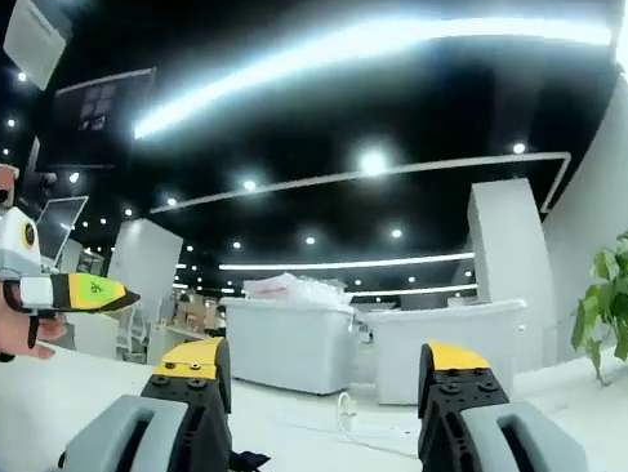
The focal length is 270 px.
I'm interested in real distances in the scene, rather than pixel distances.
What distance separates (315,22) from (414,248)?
419.5 centimetres

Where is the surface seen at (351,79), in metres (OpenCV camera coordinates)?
(0.319, -1.390, 2.130)

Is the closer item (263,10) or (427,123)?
(263,10)

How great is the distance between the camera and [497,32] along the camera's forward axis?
110.3 centimetres

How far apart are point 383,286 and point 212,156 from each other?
13.116 feet

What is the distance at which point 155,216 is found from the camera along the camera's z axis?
501.7 centimetres

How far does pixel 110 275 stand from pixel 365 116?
17.064 feet

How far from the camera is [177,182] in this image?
12.728ft

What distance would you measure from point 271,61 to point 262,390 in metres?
1.972

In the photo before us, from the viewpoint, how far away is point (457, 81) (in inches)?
74.55

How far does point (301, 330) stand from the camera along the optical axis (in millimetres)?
741

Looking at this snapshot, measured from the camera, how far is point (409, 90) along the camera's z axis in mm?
2124

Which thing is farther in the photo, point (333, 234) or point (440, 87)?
point (333, 234)

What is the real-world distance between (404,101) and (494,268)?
1.878 meters

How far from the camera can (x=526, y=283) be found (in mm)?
2069

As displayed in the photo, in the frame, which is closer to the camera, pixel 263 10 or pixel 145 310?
pixel 263 10

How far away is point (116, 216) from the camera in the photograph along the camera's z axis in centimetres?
486.2

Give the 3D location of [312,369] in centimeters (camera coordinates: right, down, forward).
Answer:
(-0.8, 37.4, 70.0)

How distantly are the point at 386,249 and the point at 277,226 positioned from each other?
2.038 meters

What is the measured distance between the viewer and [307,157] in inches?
124.23

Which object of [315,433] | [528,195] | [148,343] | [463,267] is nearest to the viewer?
[315,433]

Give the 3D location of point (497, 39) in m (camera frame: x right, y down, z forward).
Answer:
(1.449, -1.548, 1.378)

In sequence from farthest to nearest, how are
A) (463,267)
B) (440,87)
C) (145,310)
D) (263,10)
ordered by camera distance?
1. (463,267)
2. (145,310)
3. (440,87)
4. (263,10)
